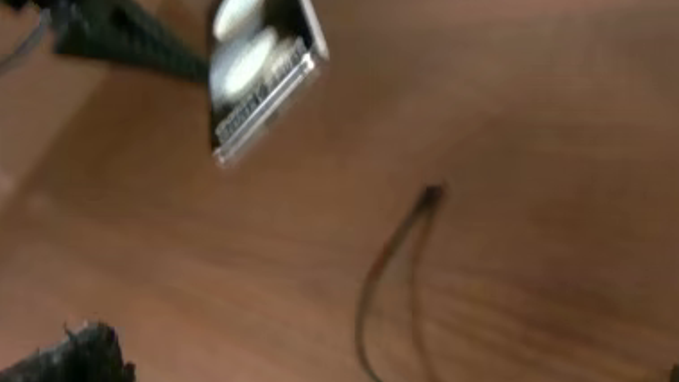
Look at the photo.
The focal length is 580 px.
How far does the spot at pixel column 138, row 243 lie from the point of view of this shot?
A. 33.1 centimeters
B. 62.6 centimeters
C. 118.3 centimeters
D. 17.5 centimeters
B
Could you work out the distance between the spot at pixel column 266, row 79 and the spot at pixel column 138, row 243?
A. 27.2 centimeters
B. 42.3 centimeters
B
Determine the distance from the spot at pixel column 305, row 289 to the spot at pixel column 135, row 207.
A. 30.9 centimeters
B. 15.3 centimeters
A
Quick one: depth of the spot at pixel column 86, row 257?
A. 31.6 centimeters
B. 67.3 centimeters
B
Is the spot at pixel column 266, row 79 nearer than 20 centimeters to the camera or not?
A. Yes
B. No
B
